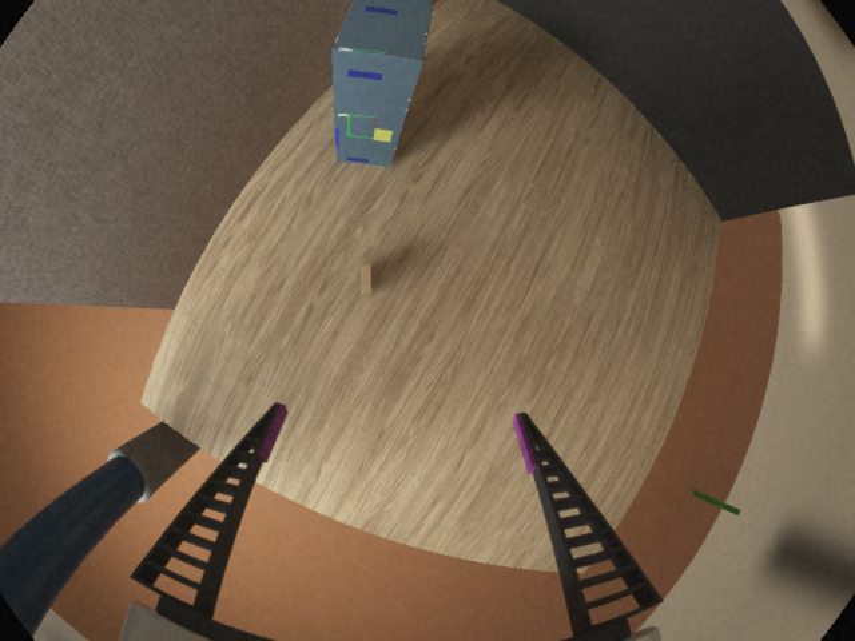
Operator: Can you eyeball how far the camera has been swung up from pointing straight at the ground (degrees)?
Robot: 13
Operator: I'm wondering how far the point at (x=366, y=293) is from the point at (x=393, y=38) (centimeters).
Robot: 24.7
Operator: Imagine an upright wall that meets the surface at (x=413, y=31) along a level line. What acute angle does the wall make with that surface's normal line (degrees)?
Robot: 0
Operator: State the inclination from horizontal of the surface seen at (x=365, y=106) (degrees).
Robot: 90
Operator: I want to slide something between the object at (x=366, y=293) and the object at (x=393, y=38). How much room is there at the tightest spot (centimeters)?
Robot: 14.1
